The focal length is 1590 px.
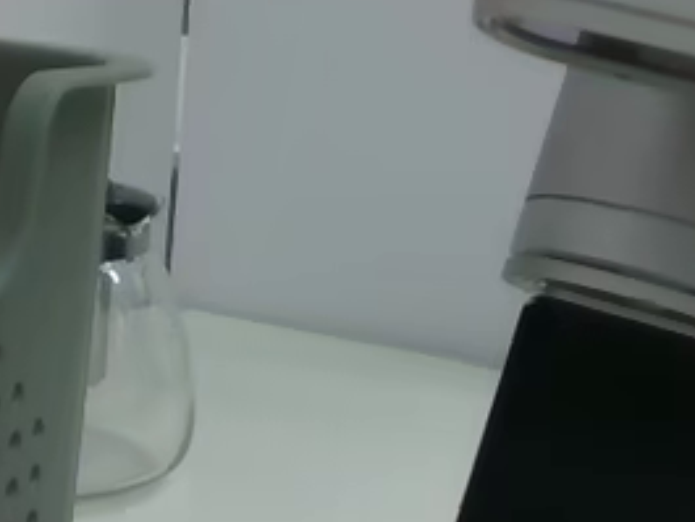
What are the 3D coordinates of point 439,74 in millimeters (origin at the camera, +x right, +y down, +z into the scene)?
(50, -102, 891)

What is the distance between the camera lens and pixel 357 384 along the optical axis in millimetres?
825

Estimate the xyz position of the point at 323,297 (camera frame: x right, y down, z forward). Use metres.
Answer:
(-0.014, 0.021, 0.932)

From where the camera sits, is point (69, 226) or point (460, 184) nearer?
point (69, 226)

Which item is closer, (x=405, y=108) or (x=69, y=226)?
(x=69, y=226)

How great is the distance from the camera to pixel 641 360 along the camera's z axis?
28.1 centimetres

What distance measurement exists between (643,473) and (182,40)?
676 millimetres

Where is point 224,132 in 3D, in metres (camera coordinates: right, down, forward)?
(-0.072, -0.075, 0.930)

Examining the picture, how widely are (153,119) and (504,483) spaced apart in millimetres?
656

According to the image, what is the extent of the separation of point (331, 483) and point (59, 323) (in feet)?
1.173

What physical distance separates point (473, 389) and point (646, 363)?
21.94 inches

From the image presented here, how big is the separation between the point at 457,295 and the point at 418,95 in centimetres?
11.4

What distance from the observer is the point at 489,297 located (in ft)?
2.972

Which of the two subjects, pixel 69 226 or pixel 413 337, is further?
pixel 413 337

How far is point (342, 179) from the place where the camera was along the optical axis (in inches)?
36.06

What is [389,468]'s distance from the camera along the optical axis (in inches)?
27.40

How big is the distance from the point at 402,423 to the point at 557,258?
0.485 metres

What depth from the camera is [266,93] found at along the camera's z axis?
918 mm

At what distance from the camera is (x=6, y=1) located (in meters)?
0.746

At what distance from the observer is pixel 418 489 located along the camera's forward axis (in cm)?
67.3

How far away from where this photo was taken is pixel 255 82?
918 mm
